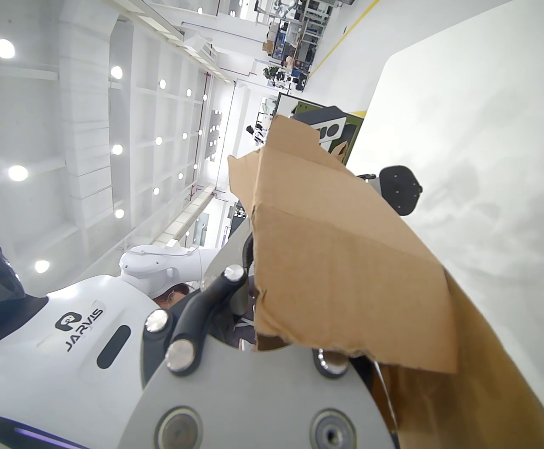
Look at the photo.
Q: Judging by depth only, is the spot at (290, 19) nearer to the viewer than the cardboard at (339, 272)?
A: no
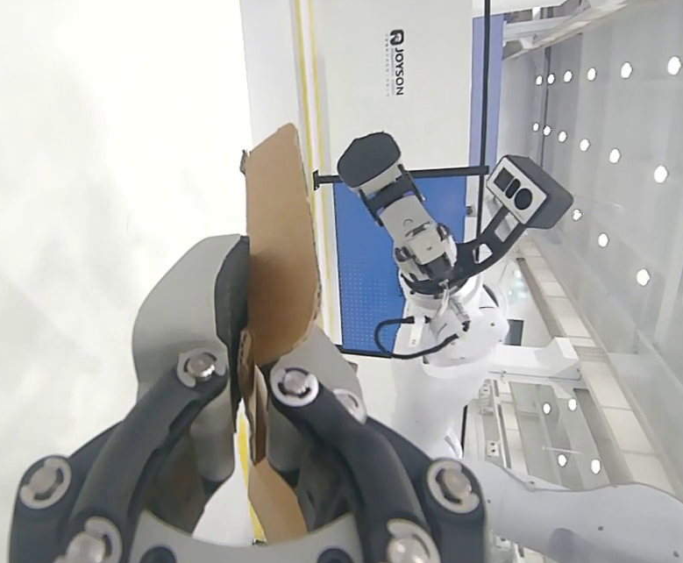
Q: Judging by depth only, is the cardboard at (281, 238) nearer to the viewer than the spot at (522, 520)?
A: yes
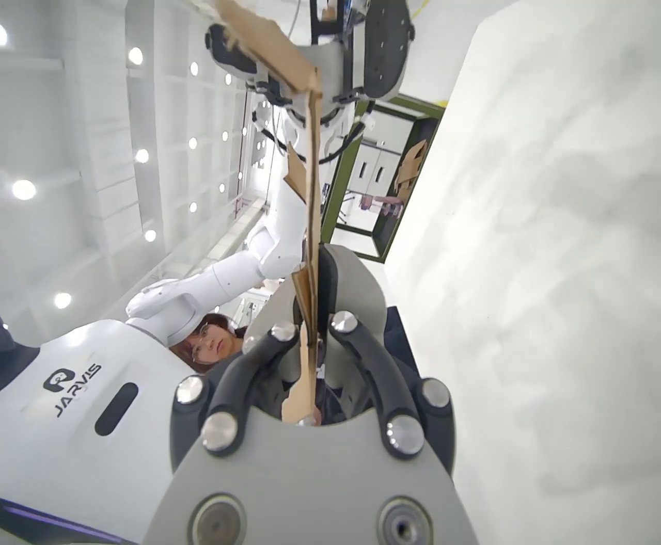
Q: Judging by depth only, is the spot at (539, 430) nearer to the viewer than the spot at (89, 220)?
A: yes
